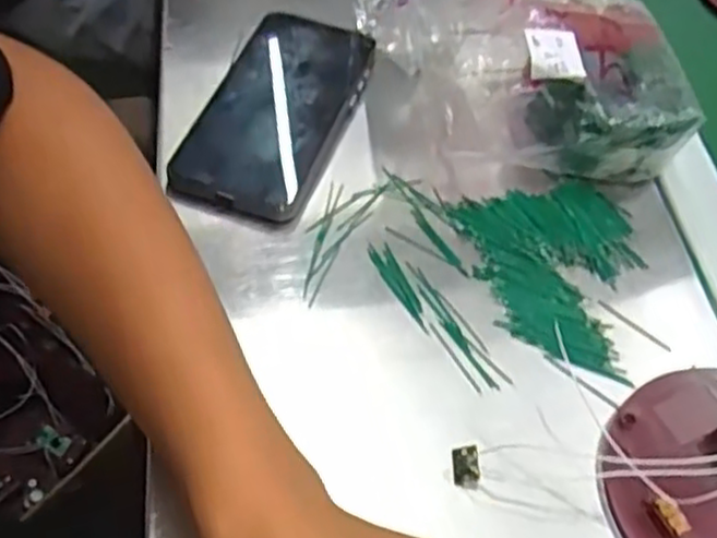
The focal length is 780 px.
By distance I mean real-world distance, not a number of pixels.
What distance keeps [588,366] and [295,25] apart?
0.286 m

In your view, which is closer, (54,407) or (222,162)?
(222,162)

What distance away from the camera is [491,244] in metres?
0.439

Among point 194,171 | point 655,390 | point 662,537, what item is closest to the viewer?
point 662,537

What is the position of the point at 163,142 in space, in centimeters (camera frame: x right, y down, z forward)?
(-11.4, -7.3, 44.9)

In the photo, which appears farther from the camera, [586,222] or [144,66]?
[144,66]

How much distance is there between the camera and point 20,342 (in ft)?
2.802

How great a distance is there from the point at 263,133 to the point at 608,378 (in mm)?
227

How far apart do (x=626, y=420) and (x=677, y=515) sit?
0.050 meters

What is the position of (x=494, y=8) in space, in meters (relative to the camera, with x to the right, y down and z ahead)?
(0.083, -0.161, 0.492)

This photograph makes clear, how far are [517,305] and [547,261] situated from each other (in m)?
0.033

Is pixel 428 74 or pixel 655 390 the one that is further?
pixel 428 74

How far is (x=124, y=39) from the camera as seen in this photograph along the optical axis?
82.5cm

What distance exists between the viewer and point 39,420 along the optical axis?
0.844 metres

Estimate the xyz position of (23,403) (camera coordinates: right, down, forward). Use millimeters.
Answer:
(-369, 148, 840)

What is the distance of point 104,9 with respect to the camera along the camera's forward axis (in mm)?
809

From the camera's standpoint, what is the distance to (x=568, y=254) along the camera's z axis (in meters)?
0.438

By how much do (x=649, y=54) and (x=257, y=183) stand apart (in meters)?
0.242

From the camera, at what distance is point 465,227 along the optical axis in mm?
447

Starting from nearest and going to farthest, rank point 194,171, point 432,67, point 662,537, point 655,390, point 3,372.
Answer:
point 662,537 → point 655,390 → point 194,171 → point 432,67 → point 3,372

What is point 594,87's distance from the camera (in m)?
0.437

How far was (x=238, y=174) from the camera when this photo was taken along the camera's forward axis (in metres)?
0.435

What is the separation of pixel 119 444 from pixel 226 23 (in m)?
0.381
